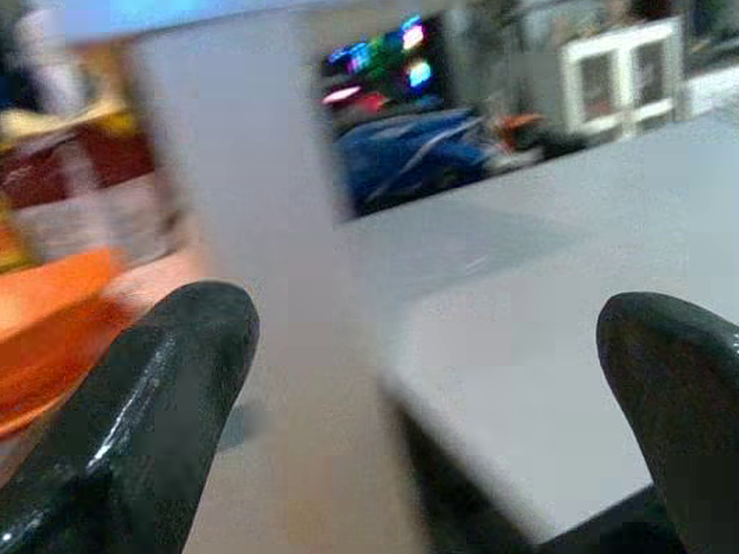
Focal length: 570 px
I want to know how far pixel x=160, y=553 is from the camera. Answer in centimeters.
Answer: 7.2 cm
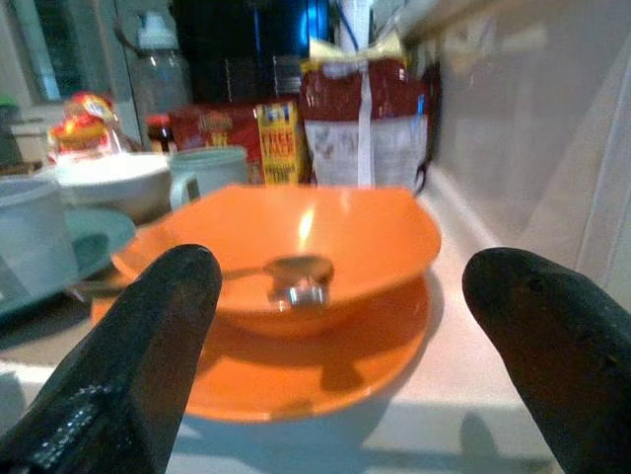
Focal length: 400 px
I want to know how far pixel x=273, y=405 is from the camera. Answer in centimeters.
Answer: 17.1 cm
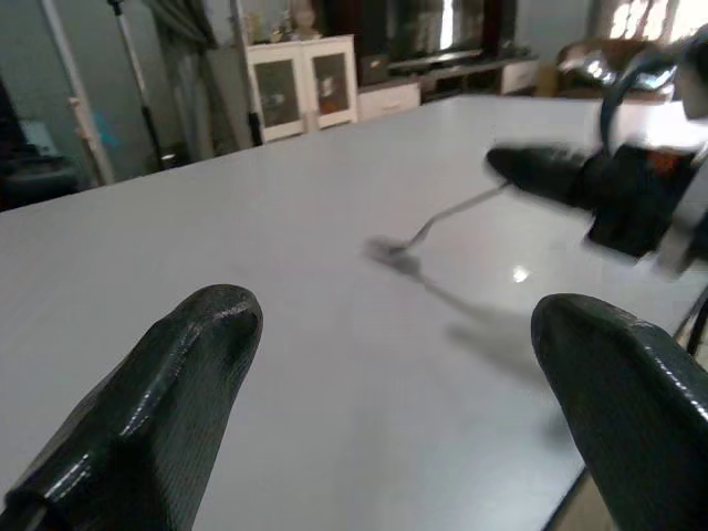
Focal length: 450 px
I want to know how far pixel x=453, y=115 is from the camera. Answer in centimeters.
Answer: 93.4 cm
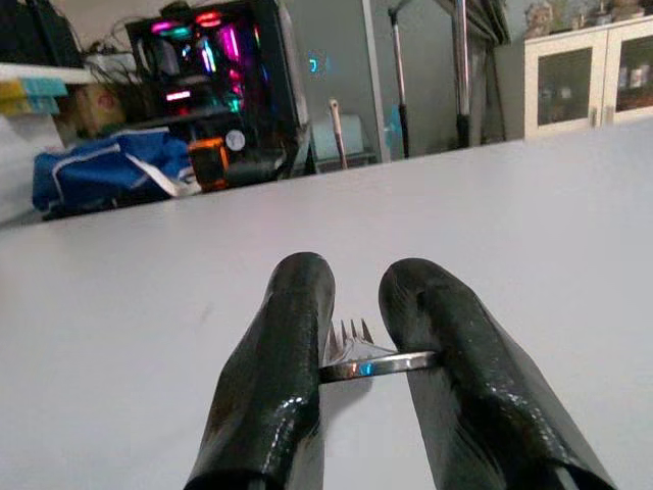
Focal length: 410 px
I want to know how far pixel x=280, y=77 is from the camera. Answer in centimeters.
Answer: 118.0 cm
